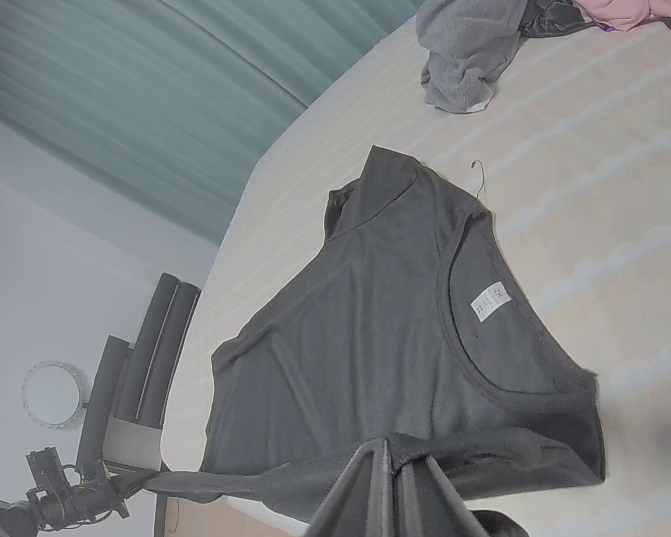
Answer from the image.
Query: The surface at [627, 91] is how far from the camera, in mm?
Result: 175 mm.
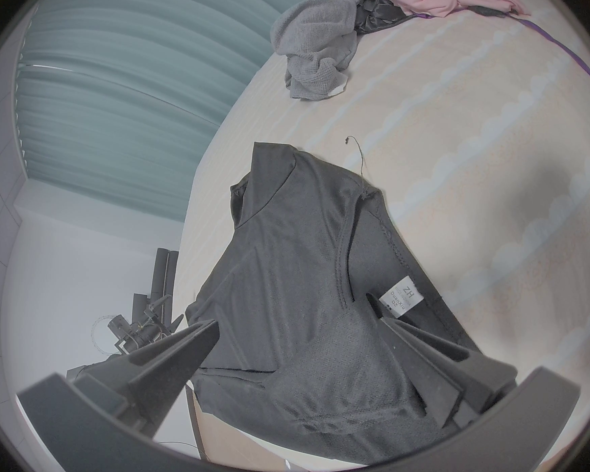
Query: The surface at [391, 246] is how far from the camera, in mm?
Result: 126 mm.
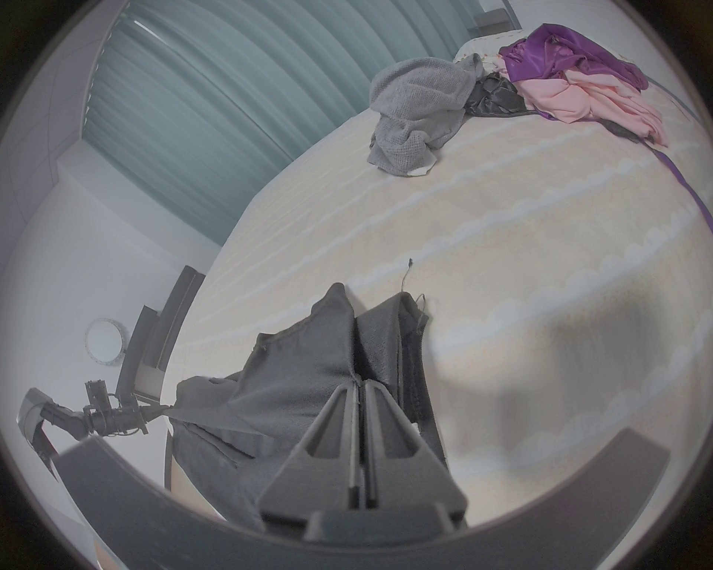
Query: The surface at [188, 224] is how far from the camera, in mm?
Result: 1913 mm.
